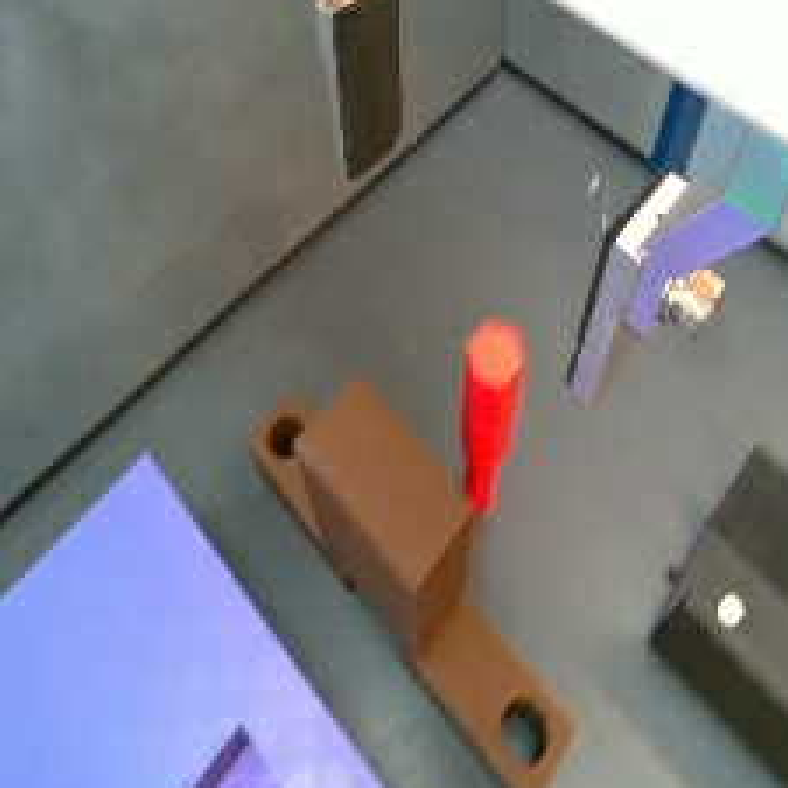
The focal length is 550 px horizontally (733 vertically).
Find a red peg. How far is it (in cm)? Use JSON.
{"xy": [492, 376], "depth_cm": 20.8}
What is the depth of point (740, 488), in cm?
27.2
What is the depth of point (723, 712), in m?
0.241
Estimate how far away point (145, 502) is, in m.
0.233
